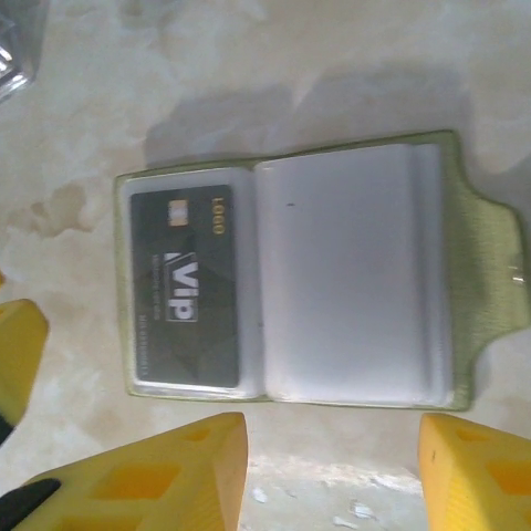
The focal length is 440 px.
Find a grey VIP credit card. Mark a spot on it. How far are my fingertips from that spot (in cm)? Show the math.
Where the fingertips would meet: pixel (333, 434), depth: about 9.3 cm
Grey VIP credit card: pixel (181, 227), depth: about 19.1 cm
Ahead = object depth - fingertip depth = 19.1 - 9.3 = 9.8 cm
Right of the fingertips: about -6.6 cm
Down from the fingertips: about -5.4 cm
Total distance = sqrt(ahead^2 + right^2 + down^2) = sqrt(9.8^2 + (-6.6)^2 + (-5.4)^2) = 13.0 cm
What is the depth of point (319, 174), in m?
0.171
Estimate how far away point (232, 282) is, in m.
0.184
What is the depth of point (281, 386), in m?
0.178
